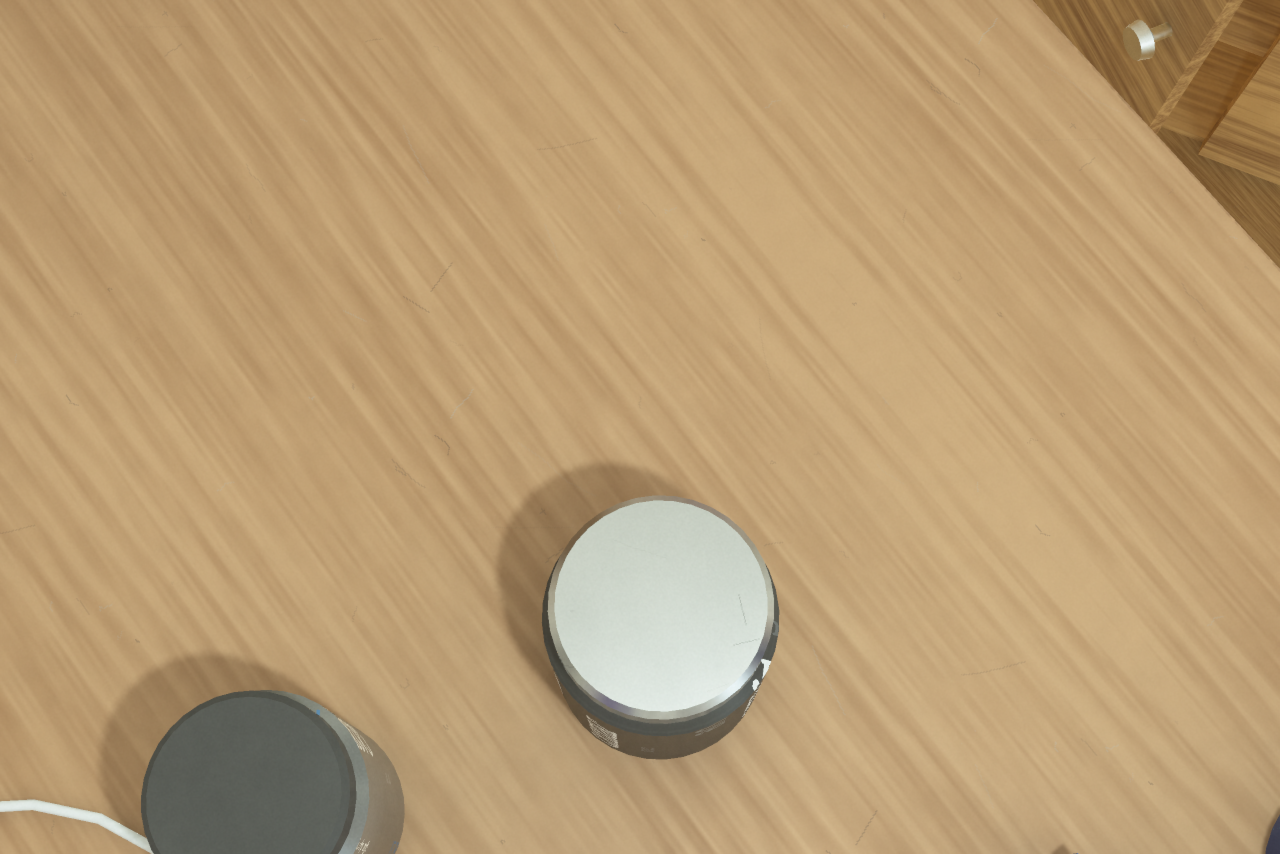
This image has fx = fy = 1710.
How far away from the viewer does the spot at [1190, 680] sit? ~57.7 cm
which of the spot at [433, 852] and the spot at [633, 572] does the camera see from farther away the spot at [433, 852]
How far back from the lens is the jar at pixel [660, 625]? ~48.1 cm
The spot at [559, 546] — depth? ~59.1 cm
